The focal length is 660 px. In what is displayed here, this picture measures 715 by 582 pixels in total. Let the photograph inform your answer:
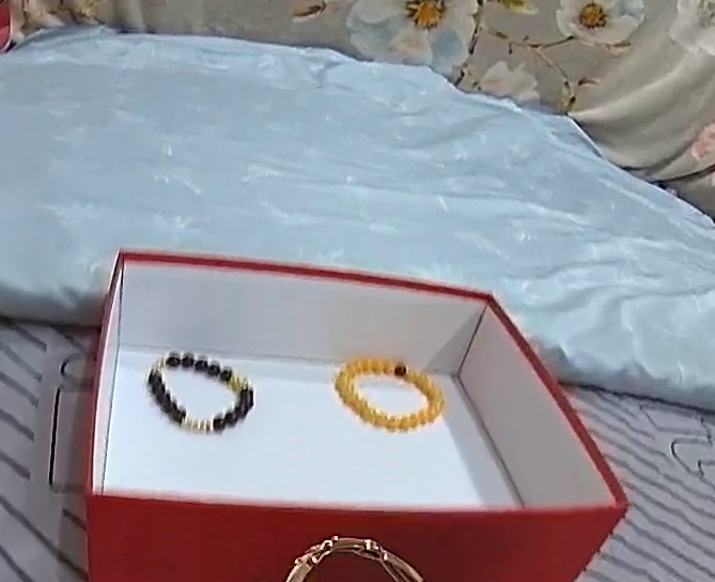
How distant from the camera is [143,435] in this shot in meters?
0.313

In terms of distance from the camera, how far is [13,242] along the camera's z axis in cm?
37.6

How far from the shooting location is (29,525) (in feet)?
0.796

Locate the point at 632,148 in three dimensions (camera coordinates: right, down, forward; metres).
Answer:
(0.544, -0.302, 1.214)

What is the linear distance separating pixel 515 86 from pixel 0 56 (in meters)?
0.887

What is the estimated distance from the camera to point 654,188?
118.0 cm

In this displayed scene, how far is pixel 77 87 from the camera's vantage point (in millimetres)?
729

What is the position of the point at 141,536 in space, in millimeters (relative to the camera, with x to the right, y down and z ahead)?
(-75, 84, 207)

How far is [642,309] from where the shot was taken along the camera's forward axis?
0.579 metres

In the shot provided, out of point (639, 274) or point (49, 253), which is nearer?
point (49, 253)

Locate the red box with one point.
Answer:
(346, 561)

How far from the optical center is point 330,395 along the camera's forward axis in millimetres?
384

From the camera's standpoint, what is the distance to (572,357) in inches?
18.03

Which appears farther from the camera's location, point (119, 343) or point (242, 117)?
point (242, 117)

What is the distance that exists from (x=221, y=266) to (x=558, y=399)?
197 mm

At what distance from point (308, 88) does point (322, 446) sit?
753 mm

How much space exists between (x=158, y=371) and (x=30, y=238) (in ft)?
0.426

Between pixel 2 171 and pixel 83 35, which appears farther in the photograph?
pixel 83 35
